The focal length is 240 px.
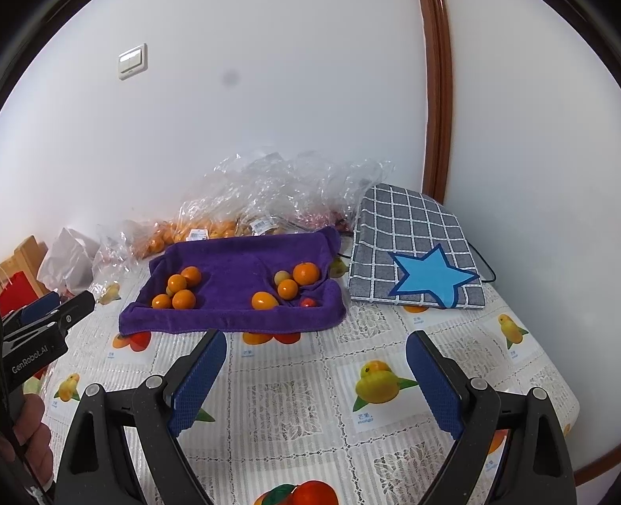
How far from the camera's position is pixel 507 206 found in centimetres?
39.8

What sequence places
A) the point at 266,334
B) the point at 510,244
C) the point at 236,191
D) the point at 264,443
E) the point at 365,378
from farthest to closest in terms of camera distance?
the point at 236,191, the point at 510,244, the point at 266,334, the point at 365,378, the point at 264,443

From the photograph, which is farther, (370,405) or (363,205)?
(363,205)

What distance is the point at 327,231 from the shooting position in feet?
1.570

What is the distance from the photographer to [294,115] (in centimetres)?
53.5

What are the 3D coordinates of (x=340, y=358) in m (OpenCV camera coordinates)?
(0.037, 0.134, 0.286)

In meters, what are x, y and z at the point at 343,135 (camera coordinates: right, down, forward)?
(0.085, -0.305, 0.576)

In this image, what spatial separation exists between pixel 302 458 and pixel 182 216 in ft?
1.855

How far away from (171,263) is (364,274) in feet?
1.239

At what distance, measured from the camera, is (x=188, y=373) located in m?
0.074

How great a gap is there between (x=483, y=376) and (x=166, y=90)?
848 millimetres

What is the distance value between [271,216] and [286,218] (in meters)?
0.032

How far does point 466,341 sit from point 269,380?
0.906 ft

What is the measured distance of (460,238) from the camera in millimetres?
433

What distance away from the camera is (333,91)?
20.14 inches

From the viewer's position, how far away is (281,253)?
1.569ft

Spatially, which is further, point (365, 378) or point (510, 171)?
point (510, 171)

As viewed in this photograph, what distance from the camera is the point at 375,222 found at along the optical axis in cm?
47.3

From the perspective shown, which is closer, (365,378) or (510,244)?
(365,378)

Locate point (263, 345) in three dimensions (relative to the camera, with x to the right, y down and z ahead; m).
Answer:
(-0.065, 0.126, 0.310)

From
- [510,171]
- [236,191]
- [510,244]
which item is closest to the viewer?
[510,171]

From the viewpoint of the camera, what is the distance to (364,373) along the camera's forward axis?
266mm

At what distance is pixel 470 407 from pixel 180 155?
2.256 feet
